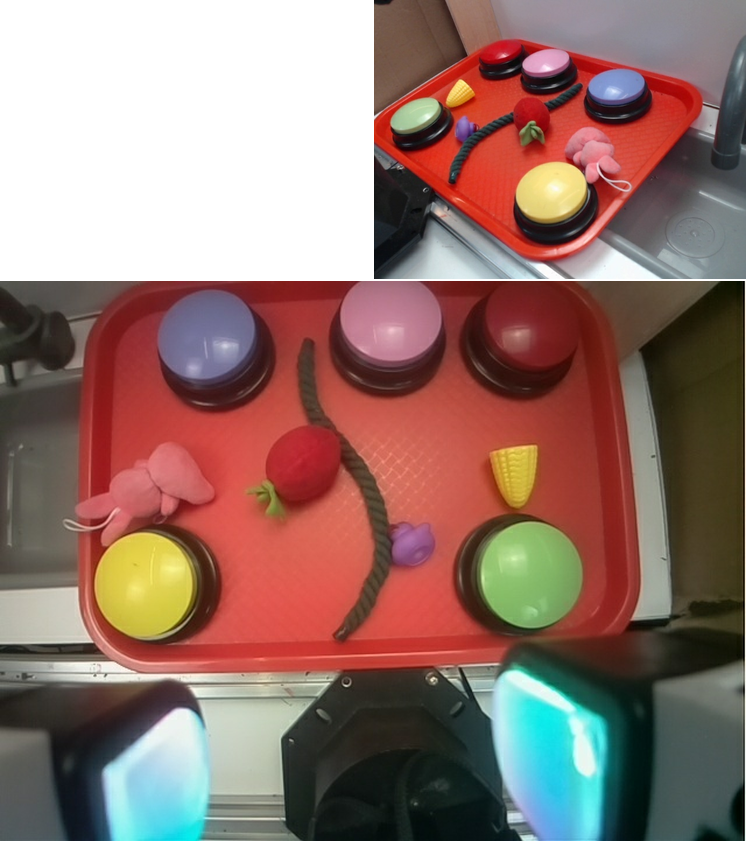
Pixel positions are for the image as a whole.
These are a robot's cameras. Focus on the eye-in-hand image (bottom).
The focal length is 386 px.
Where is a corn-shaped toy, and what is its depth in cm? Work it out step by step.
Pixel: (514, 474)
Edges: (514, 447), (514, 507)
Apparent span = 507 - 447 = 60 px
True span: about 4.4 cm
Depth = focal length * true span / apparent span = 386 * 4.4 / 60 = 28.3 cm
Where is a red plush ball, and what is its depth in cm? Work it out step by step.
Pixel: (306, 463)
Edges: (274, 484), (338, 440)
Apparent span = sqrt((338 - 274)^2 + (484 - 440)^2) = 78 px
True span: about 5.6 cm
Depth = focal length * true span / apparent span = 386 * 5.6 / 78 = 27.7 cm
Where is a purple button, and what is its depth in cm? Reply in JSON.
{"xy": [210, 336], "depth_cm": 26.5}
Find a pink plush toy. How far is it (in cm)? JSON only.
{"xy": [151, 488], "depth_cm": 27.0}
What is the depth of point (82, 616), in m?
0.278
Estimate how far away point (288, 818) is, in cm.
26.6
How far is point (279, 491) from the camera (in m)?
0.273
